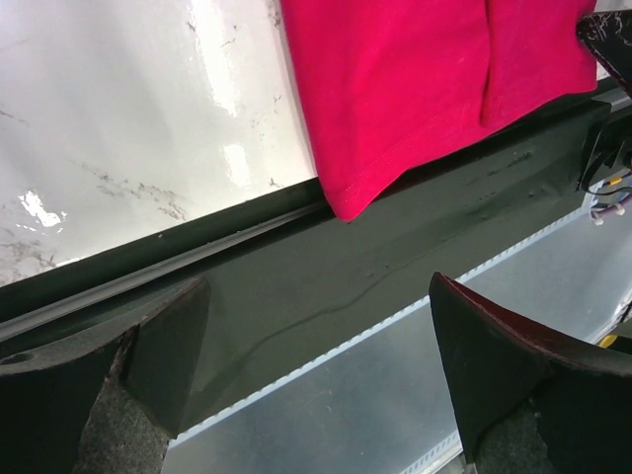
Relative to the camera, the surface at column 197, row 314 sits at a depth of 14cm.
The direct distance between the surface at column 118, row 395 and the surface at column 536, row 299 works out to 51cm.
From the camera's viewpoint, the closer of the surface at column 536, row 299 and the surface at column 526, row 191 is the surface at column 526, row 191.
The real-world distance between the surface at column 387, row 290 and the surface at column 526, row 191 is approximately 16cm.
